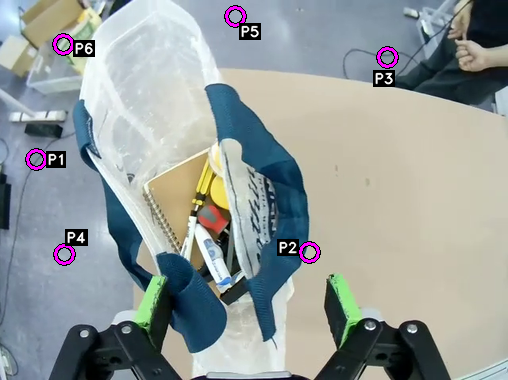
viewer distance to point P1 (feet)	4.4
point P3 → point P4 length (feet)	7.0
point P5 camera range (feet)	4.9
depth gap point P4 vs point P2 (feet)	2.7
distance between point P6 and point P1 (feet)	2.2
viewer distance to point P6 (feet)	3.8
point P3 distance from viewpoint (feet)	4.8
